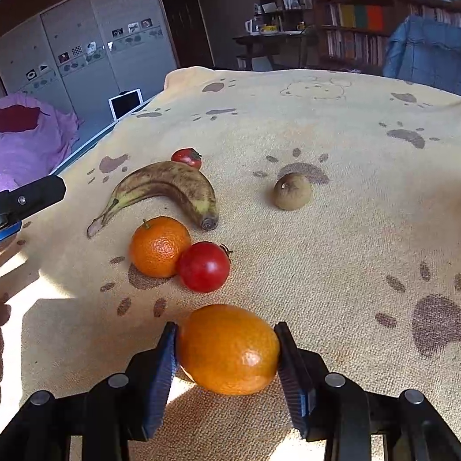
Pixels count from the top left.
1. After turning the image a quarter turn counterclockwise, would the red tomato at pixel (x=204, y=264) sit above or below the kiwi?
Below.
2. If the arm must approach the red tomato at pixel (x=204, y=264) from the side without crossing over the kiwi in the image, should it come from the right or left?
Left.
